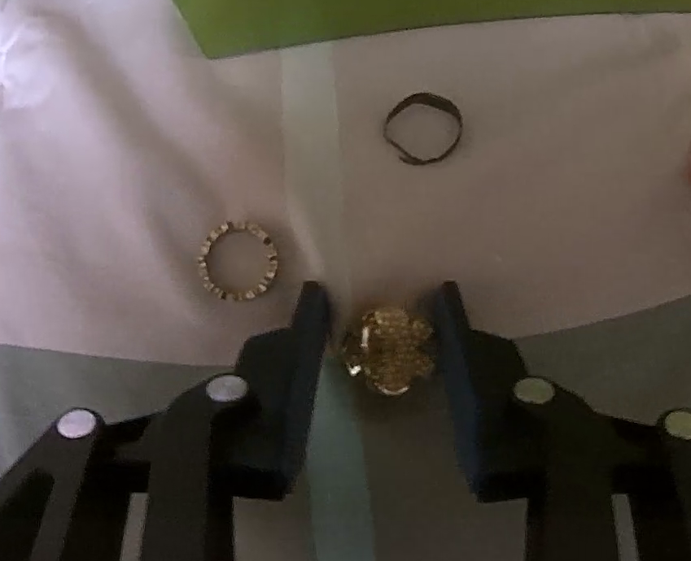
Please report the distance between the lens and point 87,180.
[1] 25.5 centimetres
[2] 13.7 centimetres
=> 2
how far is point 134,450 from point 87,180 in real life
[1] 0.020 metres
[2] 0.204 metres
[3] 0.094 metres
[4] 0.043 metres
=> 3
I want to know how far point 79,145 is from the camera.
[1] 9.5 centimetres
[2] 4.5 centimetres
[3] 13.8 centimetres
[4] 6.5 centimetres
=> 3
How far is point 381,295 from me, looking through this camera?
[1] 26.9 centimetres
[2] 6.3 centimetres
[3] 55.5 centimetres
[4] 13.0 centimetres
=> 4
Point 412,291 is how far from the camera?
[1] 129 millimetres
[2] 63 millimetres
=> 1
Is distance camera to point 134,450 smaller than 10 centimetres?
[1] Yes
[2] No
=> 1
